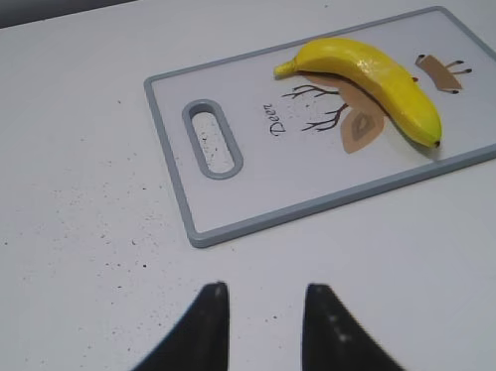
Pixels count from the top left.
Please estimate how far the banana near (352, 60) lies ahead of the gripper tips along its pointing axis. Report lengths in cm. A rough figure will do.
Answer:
Something like 40 centimeters.
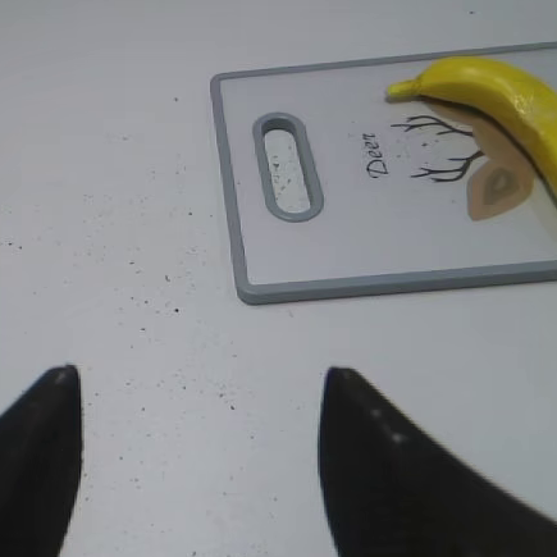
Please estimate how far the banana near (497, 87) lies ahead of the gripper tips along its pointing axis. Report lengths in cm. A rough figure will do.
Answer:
Something like 36 centimeters.
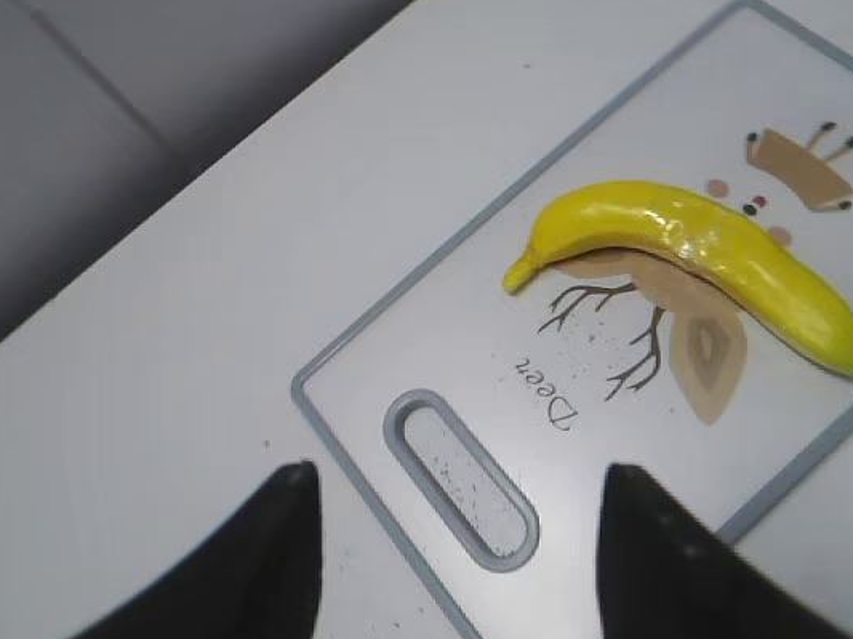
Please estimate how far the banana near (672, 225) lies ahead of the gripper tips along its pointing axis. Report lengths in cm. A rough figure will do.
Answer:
Something like 29 centimeters.
